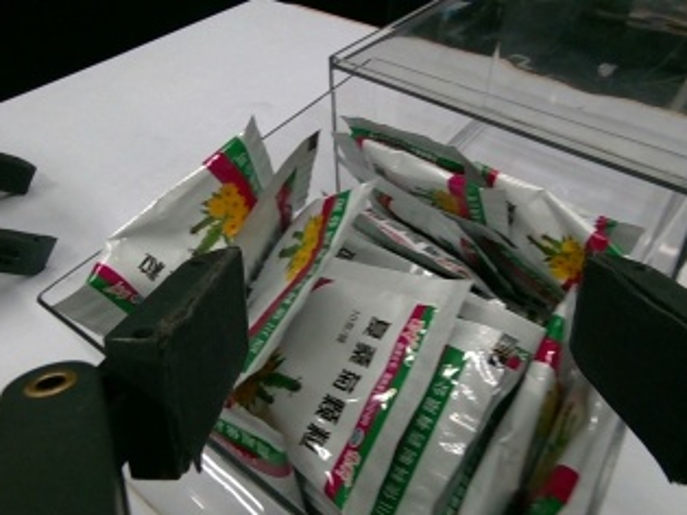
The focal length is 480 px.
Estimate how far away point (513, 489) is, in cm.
10.4
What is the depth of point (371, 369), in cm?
13.6
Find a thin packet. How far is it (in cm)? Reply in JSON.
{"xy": [358, 350], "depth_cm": 14.1}
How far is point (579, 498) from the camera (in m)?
0.094
